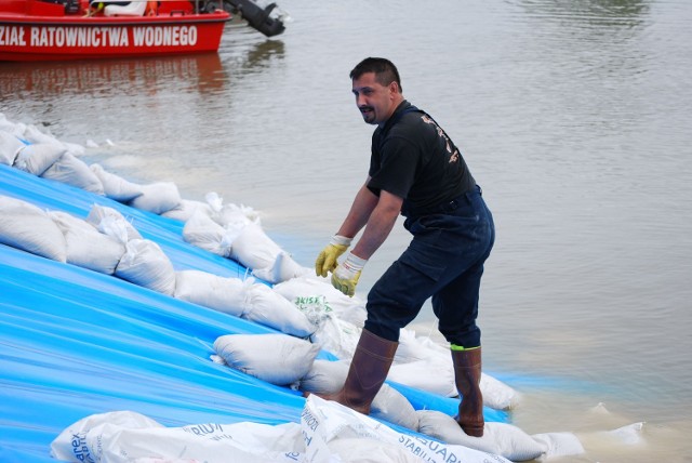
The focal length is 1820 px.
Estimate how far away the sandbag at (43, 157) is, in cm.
1252.7
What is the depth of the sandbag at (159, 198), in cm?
1349.4
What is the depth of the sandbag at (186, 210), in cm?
1382.2
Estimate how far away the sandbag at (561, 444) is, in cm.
836.1
